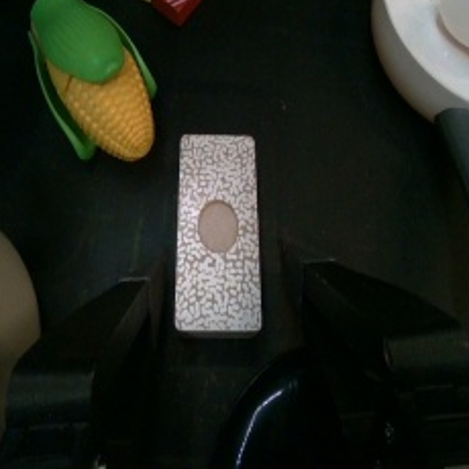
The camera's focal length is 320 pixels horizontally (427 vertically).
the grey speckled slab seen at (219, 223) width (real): 3.4 centimetres
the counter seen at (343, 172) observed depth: 17.9 centimetres
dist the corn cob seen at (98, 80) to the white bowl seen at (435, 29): 21.1 centimetres
